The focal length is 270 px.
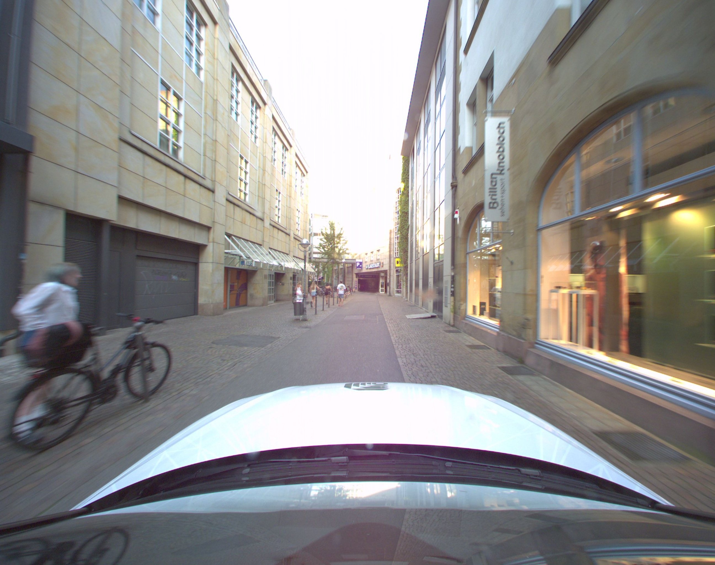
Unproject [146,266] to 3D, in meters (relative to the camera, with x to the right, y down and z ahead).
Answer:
(-7.49, -0.49, 9.29)

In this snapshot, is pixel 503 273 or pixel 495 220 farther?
pixel 503 273

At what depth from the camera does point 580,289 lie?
161 inches

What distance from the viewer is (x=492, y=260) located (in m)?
7.73

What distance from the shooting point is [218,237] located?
12121mm

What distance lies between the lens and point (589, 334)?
4.77 meters

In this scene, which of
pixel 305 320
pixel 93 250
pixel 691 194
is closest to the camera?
pixel 691 194

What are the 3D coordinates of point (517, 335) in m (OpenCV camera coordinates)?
(3.07, 1.06, 5.29)

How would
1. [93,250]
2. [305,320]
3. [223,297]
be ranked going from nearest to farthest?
[93,250]
[305,320]
[223,297]

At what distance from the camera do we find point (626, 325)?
396 centimetres

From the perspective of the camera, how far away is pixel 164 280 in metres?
10.1

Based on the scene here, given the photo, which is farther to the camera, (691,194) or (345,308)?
(345,308)

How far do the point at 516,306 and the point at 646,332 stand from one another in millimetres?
1982

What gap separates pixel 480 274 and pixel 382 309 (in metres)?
6.94

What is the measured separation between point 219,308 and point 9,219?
297 inches

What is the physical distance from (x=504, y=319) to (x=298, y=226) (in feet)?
73.0

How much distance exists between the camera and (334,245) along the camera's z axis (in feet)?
99.9

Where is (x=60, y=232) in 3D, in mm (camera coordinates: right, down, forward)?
(-6834, -1087, 6047)

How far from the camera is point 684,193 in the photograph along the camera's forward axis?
9.37ft

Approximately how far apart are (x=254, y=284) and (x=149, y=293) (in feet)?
25.3

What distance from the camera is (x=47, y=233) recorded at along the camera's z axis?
19.0ft

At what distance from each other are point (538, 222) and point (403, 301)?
1710 cm

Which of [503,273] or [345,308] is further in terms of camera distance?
[345,308]
